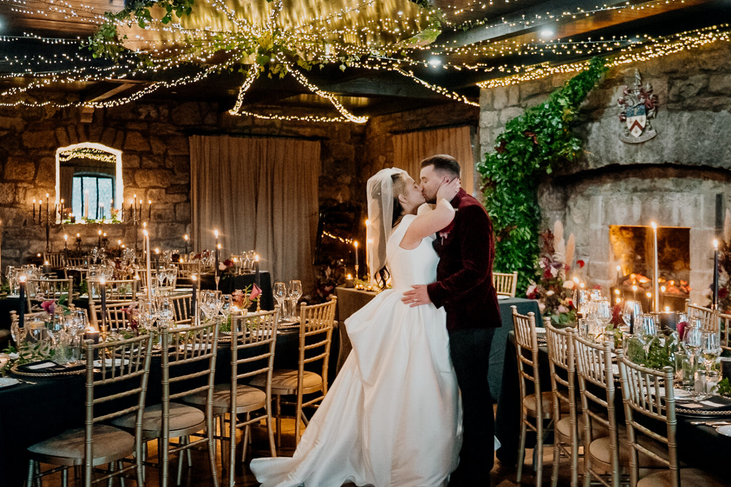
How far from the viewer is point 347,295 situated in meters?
5.91

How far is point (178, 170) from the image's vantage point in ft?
35.2

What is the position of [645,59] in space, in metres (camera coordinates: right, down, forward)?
(2.38, -1.57, 6.47)

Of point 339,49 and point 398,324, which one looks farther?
point 339,49

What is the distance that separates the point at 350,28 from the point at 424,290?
102 inches

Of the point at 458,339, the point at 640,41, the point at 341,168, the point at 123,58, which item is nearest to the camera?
the point at 458,339

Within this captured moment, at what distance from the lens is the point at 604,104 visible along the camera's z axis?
22.6ft

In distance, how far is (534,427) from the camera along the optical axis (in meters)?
4.18

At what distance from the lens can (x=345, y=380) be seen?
4.19 meters

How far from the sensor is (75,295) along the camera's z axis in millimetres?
6716

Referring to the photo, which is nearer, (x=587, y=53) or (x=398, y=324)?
(x=398, y=324)

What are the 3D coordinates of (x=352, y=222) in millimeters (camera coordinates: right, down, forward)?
(-192, -322, 11667)

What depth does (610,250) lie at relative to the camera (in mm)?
7220

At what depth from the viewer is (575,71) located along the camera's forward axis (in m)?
7.26

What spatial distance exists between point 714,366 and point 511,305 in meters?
2.54

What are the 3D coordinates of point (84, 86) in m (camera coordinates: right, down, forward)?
(-3.49, -1.95, 9.52)

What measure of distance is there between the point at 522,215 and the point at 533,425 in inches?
148

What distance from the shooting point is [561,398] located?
382 cm

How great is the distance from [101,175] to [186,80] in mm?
2981

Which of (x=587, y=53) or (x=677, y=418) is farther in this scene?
(x=587, y=53)

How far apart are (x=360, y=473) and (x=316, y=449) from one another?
0.98 ft

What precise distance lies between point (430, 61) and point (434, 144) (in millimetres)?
2973

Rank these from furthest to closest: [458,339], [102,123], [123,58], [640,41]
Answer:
1. [102,123]
2. [123,58]
3. [640,41]
4. [458,339]
